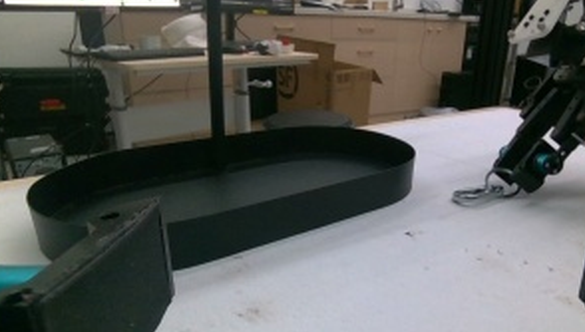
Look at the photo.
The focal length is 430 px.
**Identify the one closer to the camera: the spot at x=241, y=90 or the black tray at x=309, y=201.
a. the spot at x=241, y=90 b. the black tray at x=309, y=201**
b

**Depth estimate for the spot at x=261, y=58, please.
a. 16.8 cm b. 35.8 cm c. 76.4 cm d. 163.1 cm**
d

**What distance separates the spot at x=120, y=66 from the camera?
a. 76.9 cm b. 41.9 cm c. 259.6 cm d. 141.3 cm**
d

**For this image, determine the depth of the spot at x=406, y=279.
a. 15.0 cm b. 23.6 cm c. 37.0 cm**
b

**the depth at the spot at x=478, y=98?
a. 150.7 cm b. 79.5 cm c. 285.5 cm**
a

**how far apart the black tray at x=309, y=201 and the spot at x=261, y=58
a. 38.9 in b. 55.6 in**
b

